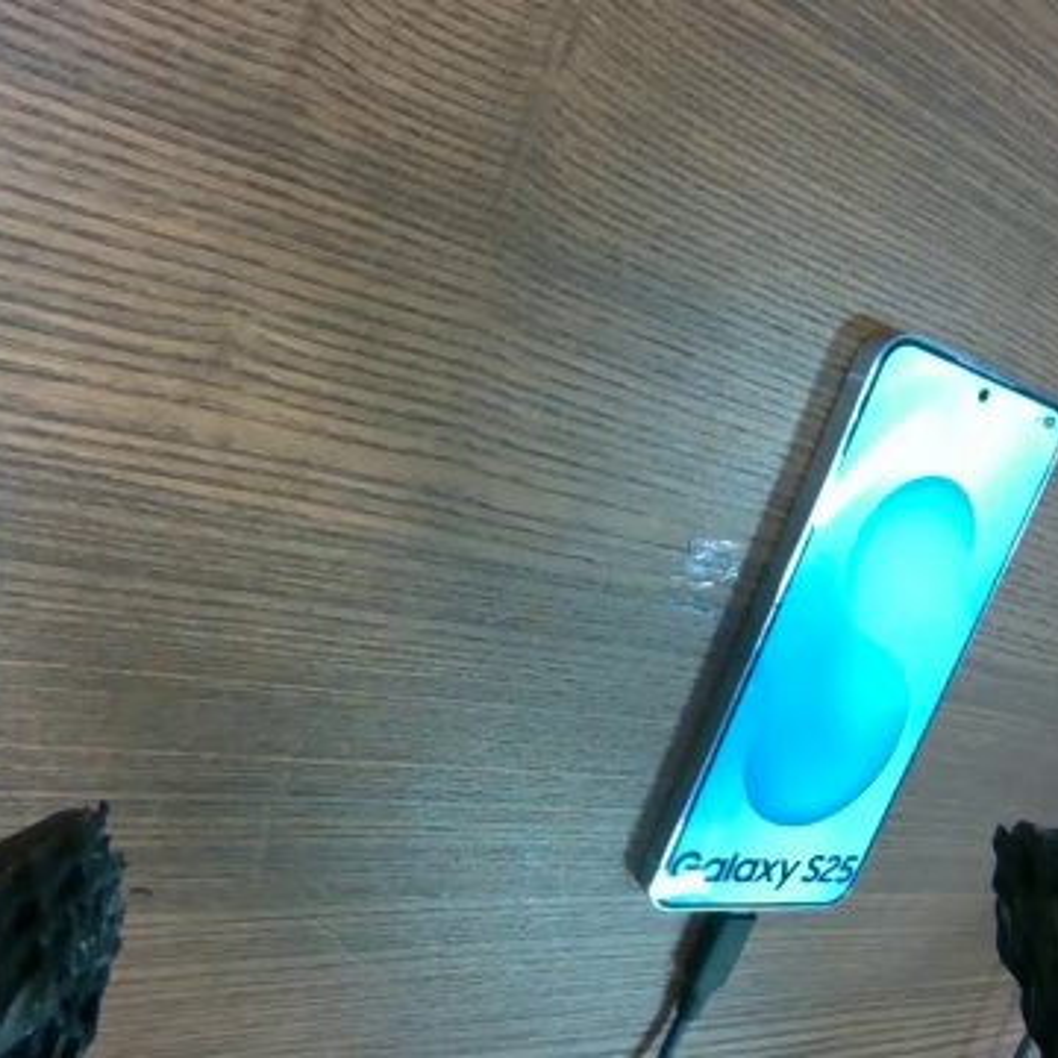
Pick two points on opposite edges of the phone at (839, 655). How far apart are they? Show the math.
True span ~ 14.4 cm
Opposite edges: (719, 909), (977, 367)
Apparent span = sqrt((977 - 719)**2 + (909 - 367)**2) = 600 px
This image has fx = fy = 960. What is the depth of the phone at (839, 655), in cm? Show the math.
Depth = focal length * true span / apparent span = 960 * 14.4 / 600 = 23.0 cm
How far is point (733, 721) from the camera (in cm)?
21.9
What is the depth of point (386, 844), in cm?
19.5
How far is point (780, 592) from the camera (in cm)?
21.3
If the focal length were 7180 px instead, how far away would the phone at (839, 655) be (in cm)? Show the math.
Depth = focal length * true span / apparent span = 7180 * 14.4 / 600 = 172.3 cm
